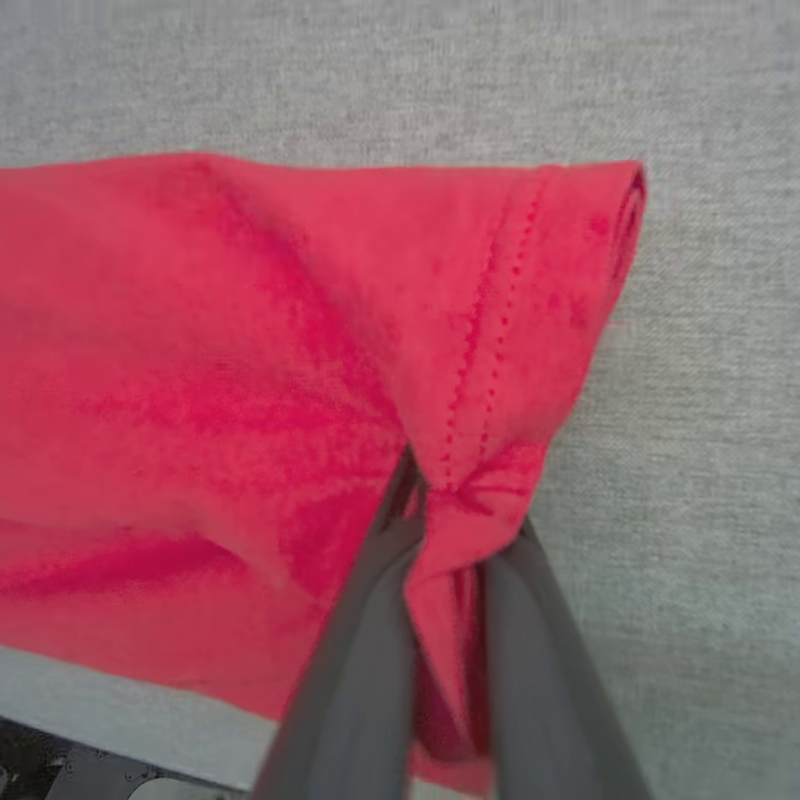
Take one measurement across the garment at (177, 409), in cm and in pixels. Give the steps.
Real span ≈ 13.3 cm
Edge pixels: (172, 684), (182, 154)
Span in the image = √((182 - 172)² + (684 - 154)²) = 530 px
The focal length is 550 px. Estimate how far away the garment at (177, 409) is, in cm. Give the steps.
Depth = focal length · real span / span in the image = 550 · 13.3 / 530 = 13.8 cm
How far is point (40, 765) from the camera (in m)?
0.428
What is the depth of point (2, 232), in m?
0.131
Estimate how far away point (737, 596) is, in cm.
10.9
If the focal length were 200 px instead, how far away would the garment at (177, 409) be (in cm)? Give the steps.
Depth = focal length · real span / span in the image = 200 · 13.3 / 530 = 5.0 cm
